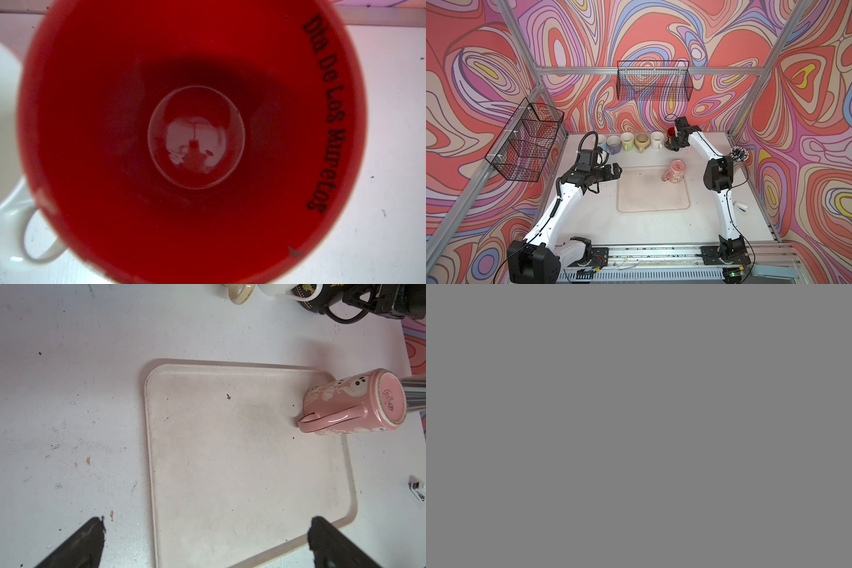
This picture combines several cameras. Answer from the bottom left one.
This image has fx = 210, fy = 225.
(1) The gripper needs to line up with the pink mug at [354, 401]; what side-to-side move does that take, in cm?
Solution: Best guess: 21.9 centimetres right.
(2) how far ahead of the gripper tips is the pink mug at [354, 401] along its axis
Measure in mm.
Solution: Approx. 218 millimetres.
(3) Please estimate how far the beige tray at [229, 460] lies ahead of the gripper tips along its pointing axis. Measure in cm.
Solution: About 18.4 centimetres, forward only.
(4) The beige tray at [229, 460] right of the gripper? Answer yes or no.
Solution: Yes
